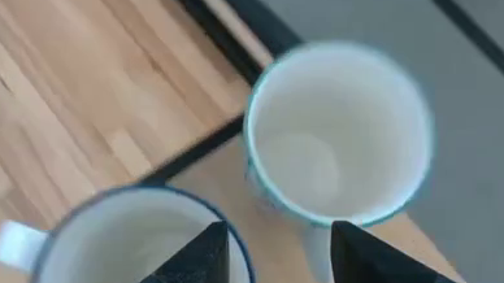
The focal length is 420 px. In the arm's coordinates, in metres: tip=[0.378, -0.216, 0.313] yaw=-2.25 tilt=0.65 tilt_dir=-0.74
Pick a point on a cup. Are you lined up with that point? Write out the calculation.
Cup: pixel (333, 166)
Where the gripper would land if it went straight down: (238, 276)
Error right in the picture ≈ 0.056 m
Error up in the picture ≈ 0.064 m
Picture right, in the arm's axes = (cos(yaw), sin(yaw)) = (cos(-2.25), sin(-2.25)) = (-0.628, -0.778)
Picture up, in the arm's axes = (-sin(yaw), cos(yaw)) = (0.778, -0.628)
Move = error right × picture right + error up × picture up = 0.056 × (-0.628, -0.778) + 0.064 × (0.778, -0.628) = (0.015, -0.084) m
Goal = tip + move = (0.378, -0.216) + (0.015, -0.084) = (0.393, -0.300) m
Length of the move = √(0.015² + (-0.084)²) = 0.085 m
Lined up (within 0.02 m)? 0.085 ≥ 0.02, so no
